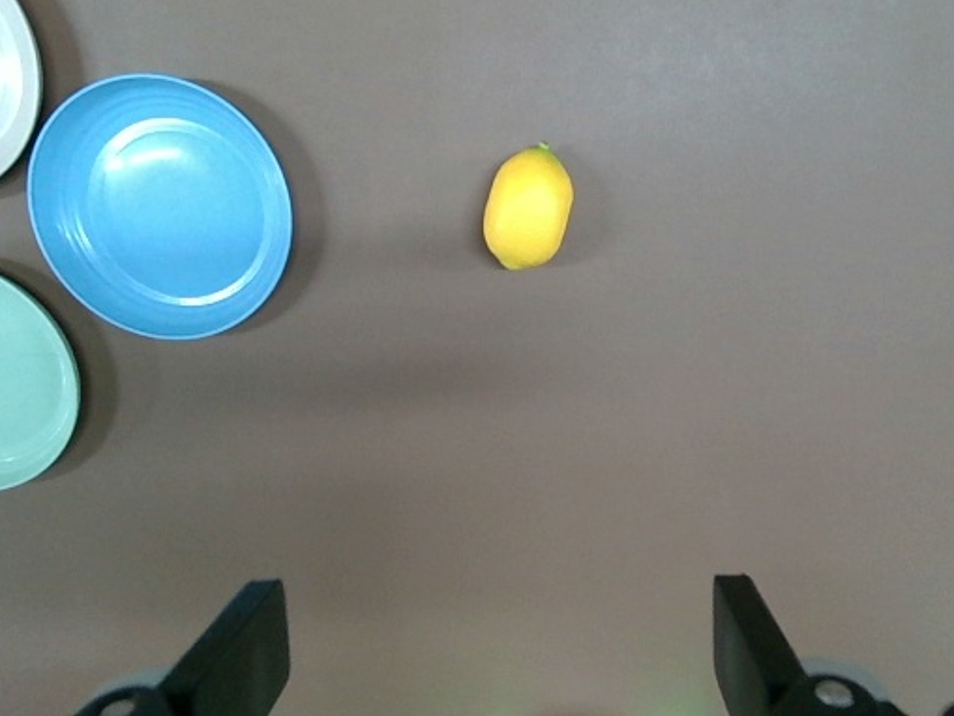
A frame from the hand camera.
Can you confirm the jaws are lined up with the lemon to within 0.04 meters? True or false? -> False.
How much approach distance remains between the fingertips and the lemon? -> 0.35 meters ahead.
